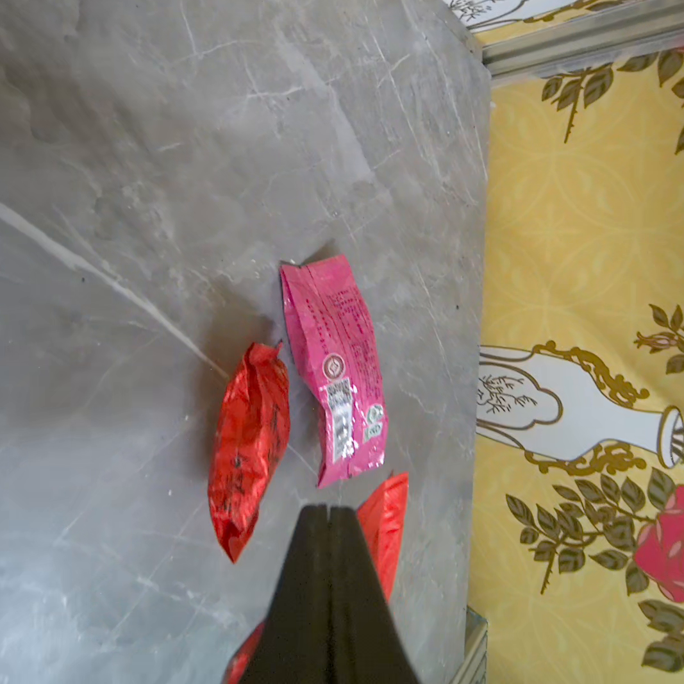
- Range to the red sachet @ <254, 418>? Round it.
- 21 centimeters.
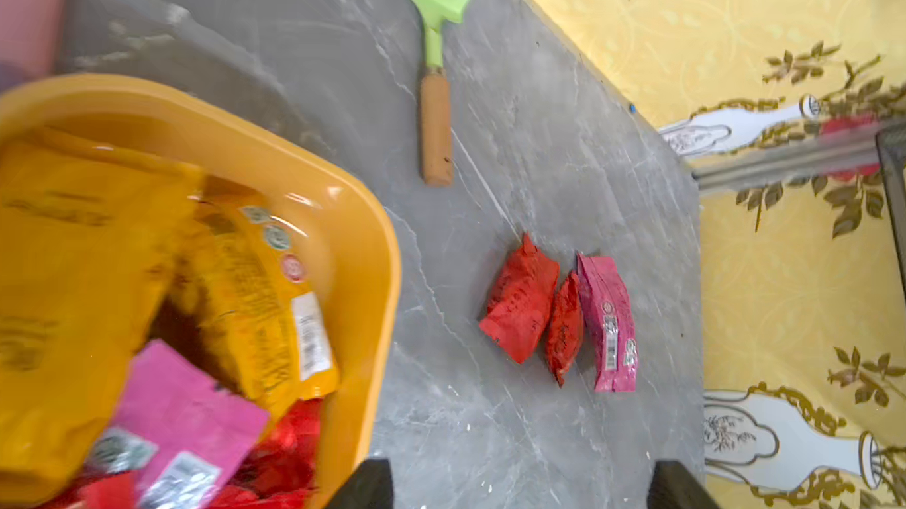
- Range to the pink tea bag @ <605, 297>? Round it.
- 46 centimeters.
